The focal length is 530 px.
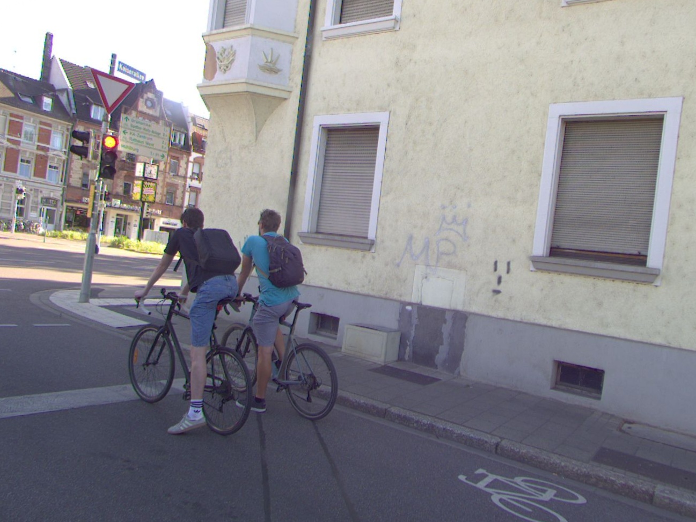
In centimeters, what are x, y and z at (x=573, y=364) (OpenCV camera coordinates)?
(275, 121, 616)

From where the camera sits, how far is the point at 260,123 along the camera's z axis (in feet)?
32.0

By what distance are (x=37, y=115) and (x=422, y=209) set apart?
57863 mm

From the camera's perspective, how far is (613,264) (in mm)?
6138

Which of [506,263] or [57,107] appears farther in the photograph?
[57,107]

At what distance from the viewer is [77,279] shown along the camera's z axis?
15198 millimetres

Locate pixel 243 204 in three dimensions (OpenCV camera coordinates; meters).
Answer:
(-1.88, -0.99, 10.01)

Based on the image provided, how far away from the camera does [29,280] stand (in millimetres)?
13549

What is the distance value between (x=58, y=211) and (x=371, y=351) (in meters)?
58.8

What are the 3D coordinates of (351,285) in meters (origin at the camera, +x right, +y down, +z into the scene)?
(0.08, 0.37, 8.37)

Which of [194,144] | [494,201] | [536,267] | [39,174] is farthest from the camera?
[194,144]

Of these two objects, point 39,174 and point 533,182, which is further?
point 39,174

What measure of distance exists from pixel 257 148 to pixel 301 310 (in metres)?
5.36

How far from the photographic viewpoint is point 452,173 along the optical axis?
24.3 feet

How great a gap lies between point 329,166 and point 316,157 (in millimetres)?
247

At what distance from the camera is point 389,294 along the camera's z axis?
7943mm

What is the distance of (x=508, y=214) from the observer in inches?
270

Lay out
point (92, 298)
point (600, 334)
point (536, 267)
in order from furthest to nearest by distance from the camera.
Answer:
point (92, 298)
point (536, 267)
point (600, 334)

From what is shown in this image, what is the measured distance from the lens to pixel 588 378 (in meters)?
8.50

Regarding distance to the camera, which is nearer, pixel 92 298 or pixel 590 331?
pixel 590 331

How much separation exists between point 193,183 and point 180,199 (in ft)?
9.17

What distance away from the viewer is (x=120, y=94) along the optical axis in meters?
10.8

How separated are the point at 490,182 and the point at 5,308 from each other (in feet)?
26.5
